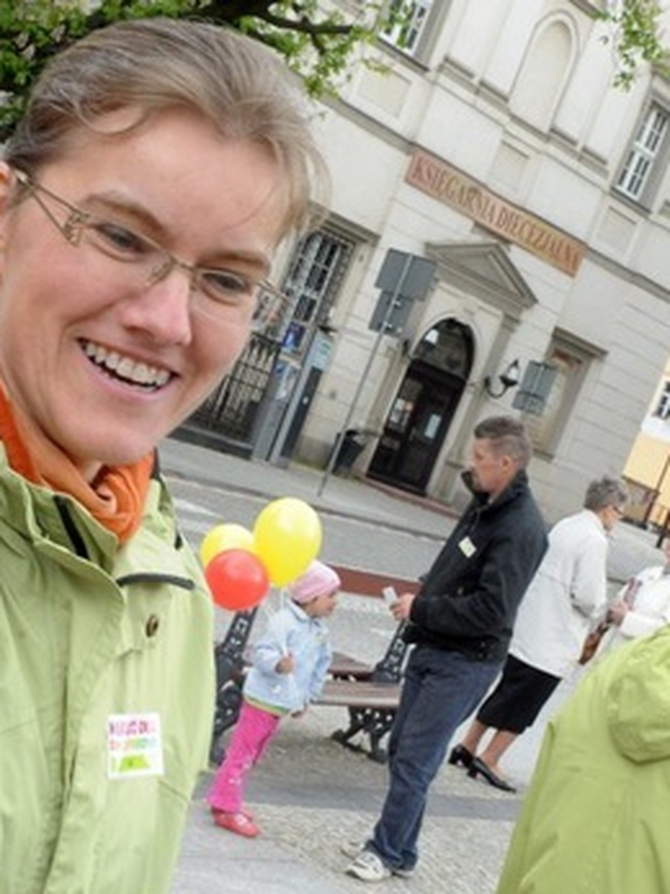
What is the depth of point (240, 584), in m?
7.73
